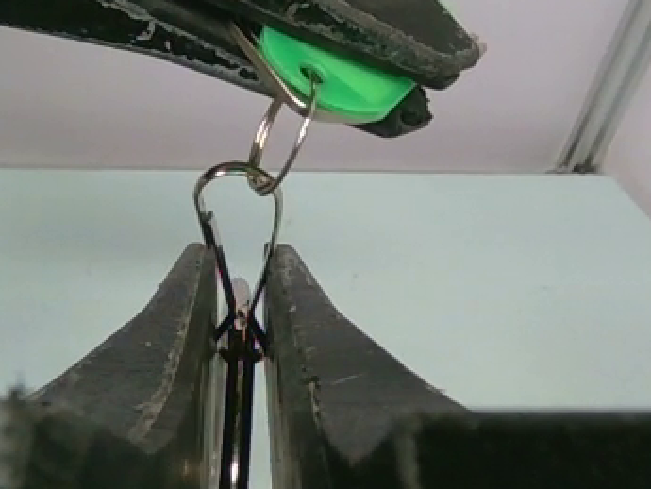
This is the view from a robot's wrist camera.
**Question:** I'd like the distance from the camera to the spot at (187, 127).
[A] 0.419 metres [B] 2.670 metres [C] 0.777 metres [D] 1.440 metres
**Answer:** C

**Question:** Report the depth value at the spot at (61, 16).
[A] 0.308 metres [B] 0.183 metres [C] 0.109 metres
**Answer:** C

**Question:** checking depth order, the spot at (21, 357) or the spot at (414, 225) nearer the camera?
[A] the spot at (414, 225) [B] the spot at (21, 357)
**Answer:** B

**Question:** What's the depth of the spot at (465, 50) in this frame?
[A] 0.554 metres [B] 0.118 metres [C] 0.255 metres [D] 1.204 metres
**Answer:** B

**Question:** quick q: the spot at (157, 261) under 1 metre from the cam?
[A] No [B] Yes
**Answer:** B

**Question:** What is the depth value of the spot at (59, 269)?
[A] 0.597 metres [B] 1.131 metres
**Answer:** A

